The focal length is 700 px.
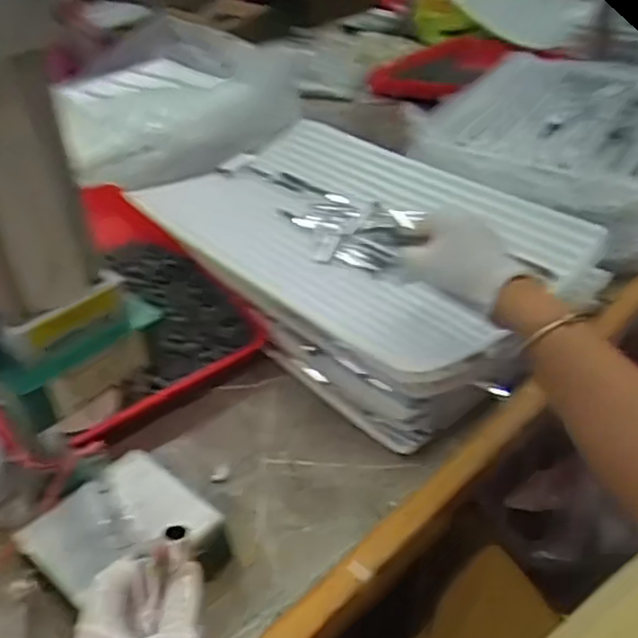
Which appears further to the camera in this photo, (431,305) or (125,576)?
(431,305)

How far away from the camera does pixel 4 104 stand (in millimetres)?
347

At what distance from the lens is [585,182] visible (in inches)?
35.35

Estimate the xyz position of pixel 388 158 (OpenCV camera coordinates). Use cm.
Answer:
(9.5, -22.1, 95.9)

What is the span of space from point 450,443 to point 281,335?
0.22 m

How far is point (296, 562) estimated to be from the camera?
0.58 meters

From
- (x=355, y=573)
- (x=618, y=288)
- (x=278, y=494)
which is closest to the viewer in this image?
(x=355, y=573)

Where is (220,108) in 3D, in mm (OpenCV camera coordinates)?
(-185, -394, 1302)

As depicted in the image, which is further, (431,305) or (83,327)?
(431,305)

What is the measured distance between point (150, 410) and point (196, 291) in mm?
182

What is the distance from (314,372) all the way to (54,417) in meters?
0.37

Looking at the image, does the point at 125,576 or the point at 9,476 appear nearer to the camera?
the point at 125,576

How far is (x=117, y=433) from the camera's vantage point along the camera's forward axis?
70.4 centimetres

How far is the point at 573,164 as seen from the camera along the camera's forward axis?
3.046 ft

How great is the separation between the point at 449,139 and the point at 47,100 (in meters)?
0.74

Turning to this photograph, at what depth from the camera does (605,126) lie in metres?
1.00

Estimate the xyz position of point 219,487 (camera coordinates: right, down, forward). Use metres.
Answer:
(-0.094, 0.160, 0.657)

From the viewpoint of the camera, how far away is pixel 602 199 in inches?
34.51

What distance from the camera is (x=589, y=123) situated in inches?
39.86

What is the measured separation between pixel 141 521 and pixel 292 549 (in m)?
0.13

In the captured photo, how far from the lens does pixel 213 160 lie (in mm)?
1158

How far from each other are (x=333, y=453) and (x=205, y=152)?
0.65 metres

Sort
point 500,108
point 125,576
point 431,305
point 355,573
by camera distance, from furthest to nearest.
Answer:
point 500,108 > point 431,305 > point 355,573 > point 125,576
